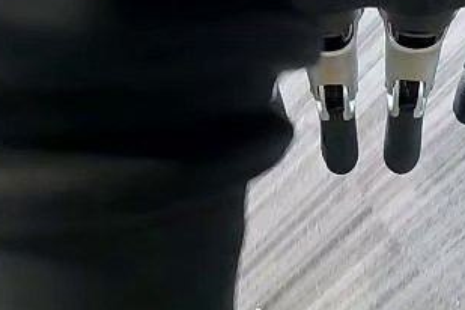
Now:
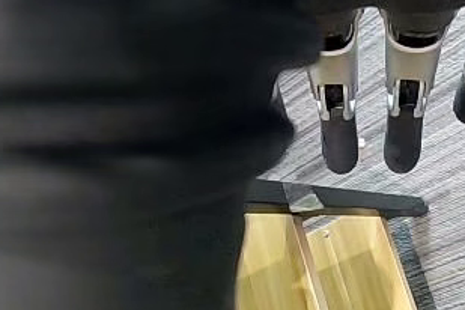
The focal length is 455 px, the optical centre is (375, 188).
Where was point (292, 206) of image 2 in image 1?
out of view
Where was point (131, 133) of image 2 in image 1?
on the gripper
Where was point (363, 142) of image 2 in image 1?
out of view
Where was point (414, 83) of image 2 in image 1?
on the gripper
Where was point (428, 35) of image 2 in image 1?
on the gripper
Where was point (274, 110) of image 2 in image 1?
on the gripper
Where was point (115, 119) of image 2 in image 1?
on the gripper
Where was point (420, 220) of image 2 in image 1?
out of view
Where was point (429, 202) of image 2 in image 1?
out of view
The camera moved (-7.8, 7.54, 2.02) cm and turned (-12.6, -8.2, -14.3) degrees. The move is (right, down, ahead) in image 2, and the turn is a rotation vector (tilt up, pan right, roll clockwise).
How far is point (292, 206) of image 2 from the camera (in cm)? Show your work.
Match in image 1: out of view, so can't triangulate
Depth ≈ 43.9 cm
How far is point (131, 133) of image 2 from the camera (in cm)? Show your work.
Match in image 1: it moves with the camera, so can't triangulate
Depth ≈ 4.8 cm
